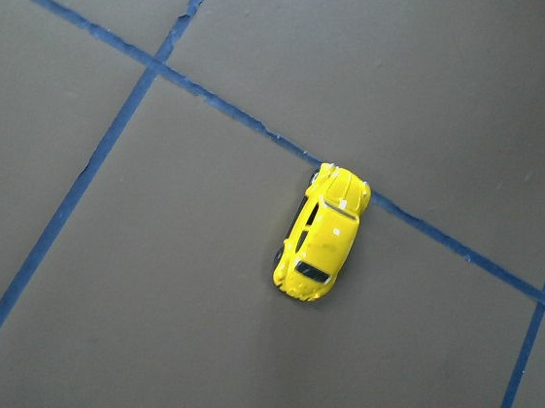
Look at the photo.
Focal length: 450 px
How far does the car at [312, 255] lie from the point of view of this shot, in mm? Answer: 331 millimeters
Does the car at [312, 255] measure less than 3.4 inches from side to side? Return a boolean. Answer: true
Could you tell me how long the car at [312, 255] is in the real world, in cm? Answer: 10.7 centimeters
